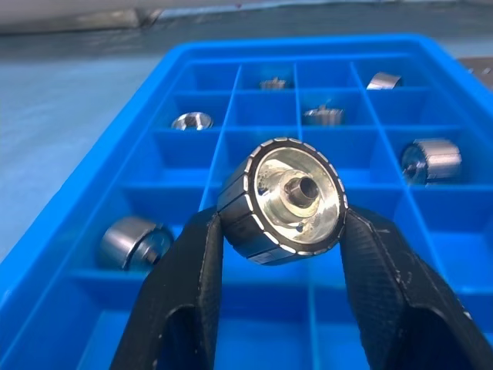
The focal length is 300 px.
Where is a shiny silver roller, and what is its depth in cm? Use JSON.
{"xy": [282, 201], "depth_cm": 9.2}
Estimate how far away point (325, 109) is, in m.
0.229
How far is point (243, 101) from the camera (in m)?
0.244
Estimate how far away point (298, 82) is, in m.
0.273
